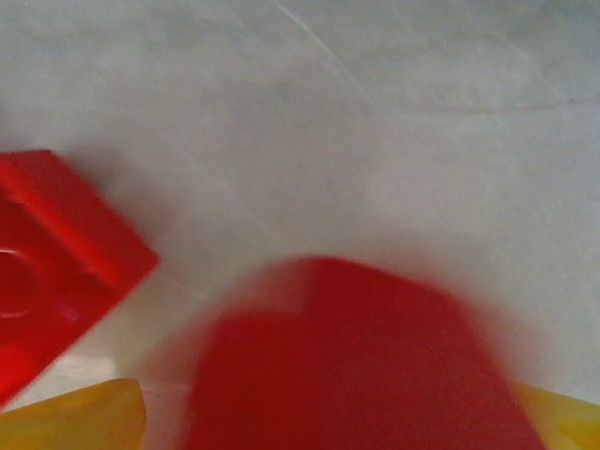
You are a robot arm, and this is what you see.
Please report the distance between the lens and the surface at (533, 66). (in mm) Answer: It's 85 mm away.
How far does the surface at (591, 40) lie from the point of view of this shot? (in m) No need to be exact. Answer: Maybe 0.08 m.
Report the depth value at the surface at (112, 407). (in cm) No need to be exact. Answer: Maybe 8 cm.
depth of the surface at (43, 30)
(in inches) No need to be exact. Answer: Looks like 3 in.
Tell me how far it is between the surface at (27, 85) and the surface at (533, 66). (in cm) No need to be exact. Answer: They're about 10 cm apart.
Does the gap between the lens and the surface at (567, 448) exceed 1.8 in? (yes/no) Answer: Yes
